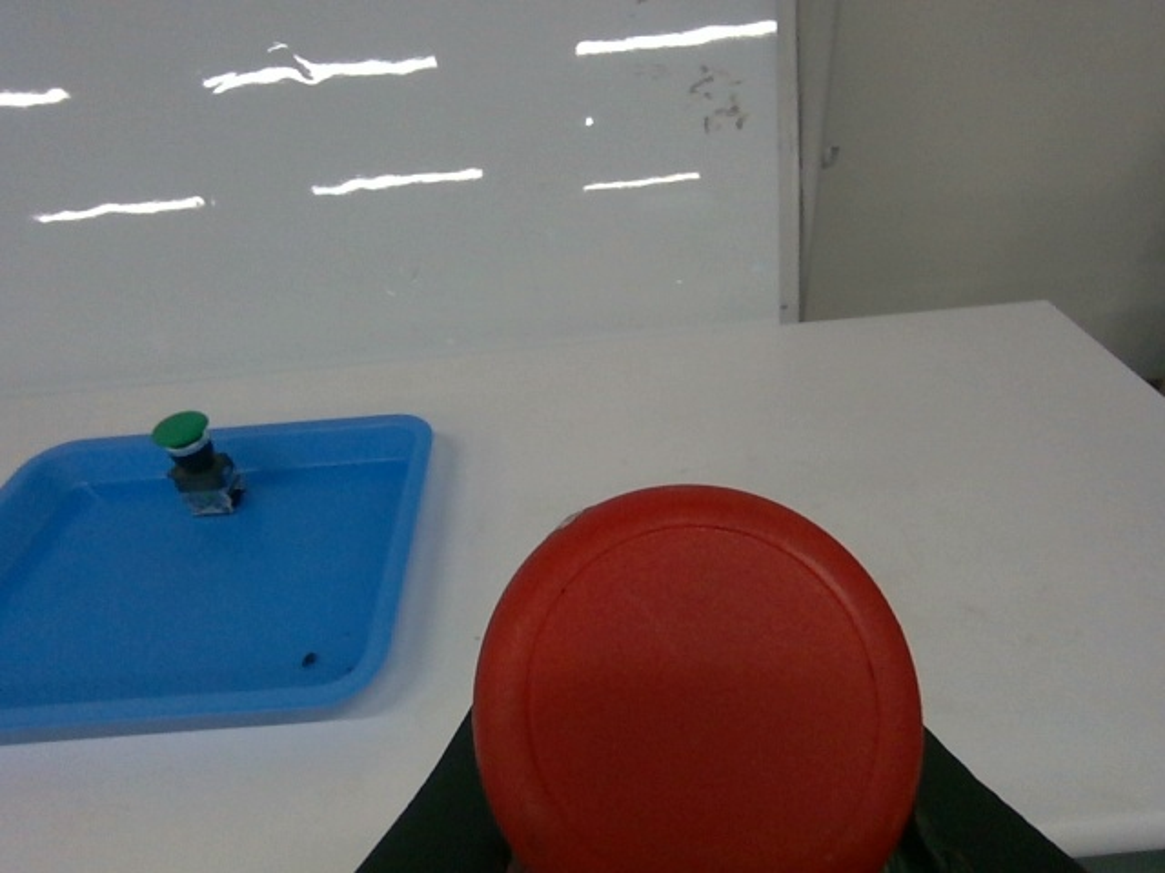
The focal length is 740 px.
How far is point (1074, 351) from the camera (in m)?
0.66
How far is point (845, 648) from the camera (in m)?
0.06
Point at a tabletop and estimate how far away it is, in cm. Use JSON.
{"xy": [765, 439], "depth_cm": 59.1}
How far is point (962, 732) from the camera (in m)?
0.39
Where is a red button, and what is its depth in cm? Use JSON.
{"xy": [699, 702], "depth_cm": 6.4}
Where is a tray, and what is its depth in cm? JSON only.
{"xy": [346, 599], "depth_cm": 47.7}
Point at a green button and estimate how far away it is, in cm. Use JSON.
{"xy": [192, 457], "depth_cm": 51.1}
